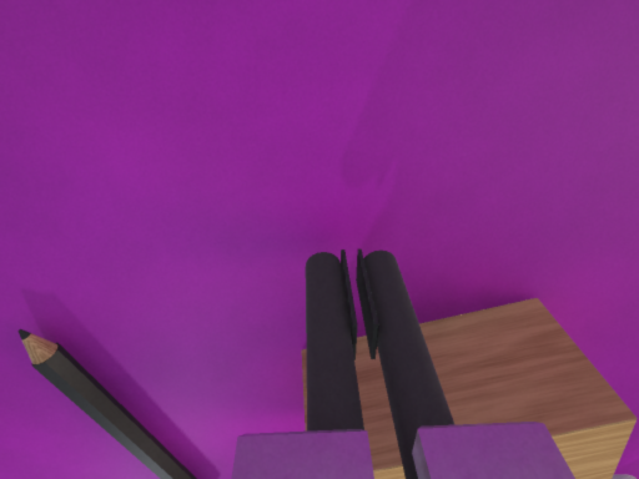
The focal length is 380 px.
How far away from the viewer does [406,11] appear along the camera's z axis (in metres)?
0.091

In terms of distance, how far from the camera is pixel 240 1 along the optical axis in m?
0.087

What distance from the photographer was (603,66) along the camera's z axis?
102 millimetres

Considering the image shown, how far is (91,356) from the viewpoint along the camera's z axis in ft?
0.480

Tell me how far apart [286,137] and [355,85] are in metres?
0.023

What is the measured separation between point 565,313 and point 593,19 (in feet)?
0.357

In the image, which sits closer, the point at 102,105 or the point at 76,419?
the point at 102,105

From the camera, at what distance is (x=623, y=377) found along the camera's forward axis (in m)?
0.182

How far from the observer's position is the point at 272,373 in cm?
16.0

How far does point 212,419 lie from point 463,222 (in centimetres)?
14.1

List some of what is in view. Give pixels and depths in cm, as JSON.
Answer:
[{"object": "pencil", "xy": [101, 406], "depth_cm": 15.1}, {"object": "block", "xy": [506, 386], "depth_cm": 12.1}]

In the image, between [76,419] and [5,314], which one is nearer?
[5,314]

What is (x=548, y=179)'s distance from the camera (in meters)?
0.119

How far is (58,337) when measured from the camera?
140mm

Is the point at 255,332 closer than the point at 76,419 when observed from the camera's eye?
Yes

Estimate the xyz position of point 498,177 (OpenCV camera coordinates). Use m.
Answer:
(0.056, -0.019, 0.117)

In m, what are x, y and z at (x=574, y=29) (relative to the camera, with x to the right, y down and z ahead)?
(0.065, -0.053, 0.096)

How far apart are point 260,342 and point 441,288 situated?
73mm
